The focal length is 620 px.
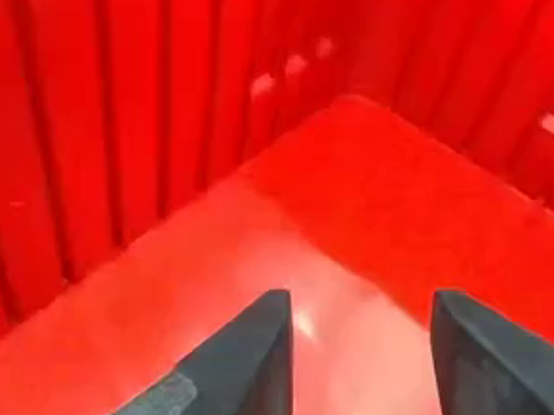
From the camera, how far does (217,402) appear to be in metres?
0.066

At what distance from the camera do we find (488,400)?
0.078 metres

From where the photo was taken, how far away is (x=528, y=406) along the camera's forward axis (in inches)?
2.66

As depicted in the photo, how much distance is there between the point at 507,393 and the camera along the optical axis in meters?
0.073
